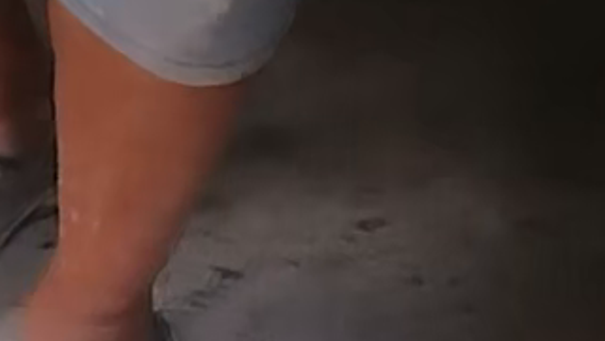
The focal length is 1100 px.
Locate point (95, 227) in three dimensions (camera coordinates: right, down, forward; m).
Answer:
(-0.102, 0.028, 0.536)

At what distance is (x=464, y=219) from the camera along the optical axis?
866 millimetres

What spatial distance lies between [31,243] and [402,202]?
292mm

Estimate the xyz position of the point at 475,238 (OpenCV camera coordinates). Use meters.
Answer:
(0.131, 0.052, 0.850)

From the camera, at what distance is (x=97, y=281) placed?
55.1 centimetres

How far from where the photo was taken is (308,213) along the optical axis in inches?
33.83

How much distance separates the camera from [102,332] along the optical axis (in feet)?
1.878

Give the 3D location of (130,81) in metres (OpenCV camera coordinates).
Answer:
(-0.077, -0.040, 0.488)

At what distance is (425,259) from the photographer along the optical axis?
836 mm

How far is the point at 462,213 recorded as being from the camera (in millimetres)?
870

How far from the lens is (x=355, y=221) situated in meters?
0.853

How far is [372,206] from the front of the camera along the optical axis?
87.0 cm

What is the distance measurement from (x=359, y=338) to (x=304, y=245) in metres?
0.100

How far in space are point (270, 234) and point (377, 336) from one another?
0.126 metres

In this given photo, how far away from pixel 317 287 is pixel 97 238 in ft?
0.968

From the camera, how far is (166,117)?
494 millimetres
